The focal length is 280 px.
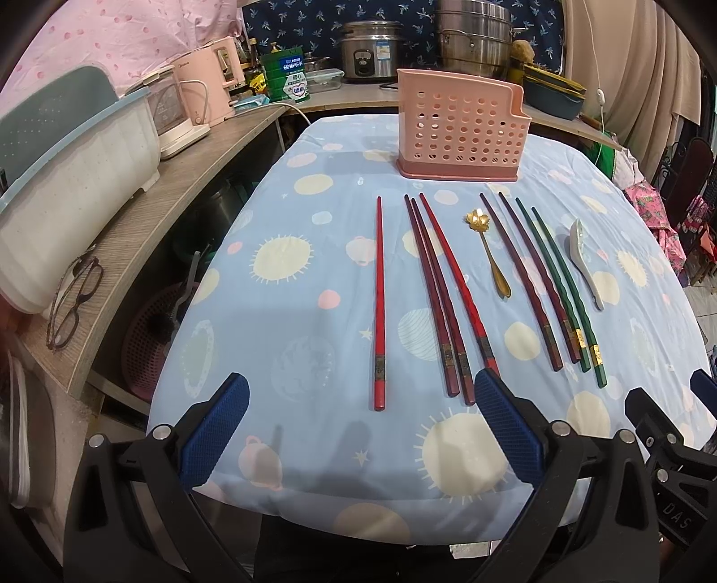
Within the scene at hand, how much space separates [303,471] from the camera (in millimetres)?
150

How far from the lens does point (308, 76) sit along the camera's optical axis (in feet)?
2.293

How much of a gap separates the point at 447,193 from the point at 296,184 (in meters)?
0.204

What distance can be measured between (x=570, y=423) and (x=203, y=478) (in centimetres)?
23.1

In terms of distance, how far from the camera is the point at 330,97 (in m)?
0.670

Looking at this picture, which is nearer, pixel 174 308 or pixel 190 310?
pixel 190 310

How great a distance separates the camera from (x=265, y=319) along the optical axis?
0.227m

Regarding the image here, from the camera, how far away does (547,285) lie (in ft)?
0.740

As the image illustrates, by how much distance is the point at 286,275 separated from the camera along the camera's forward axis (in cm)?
25.5

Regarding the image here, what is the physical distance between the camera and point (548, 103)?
0.570 m

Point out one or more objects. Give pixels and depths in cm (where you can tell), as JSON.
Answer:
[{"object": "wooden counter", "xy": [148, 211], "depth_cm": 29.9}, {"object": "pink perforated utensil holder", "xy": [462, 128], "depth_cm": 28.8}, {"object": "white bin", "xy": [67, 180]}, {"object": "white ceramic spoon", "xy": [578, 253], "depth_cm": 23.5}, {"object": "gold flower spoon", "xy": [489, 251], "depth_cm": 25.9}]

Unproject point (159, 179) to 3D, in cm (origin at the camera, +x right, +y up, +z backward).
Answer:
(-36.8, 20.4, -37.7)

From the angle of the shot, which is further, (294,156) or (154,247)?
(294,156)

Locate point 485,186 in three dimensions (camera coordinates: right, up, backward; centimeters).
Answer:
(17.4, 14.4, -33.3)

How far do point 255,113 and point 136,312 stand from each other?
0.566 meters

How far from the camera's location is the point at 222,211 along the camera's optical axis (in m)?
0.580

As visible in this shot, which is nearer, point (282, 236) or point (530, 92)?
point (282, 236)

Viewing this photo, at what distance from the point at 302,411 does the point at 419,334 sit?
0.105 metres
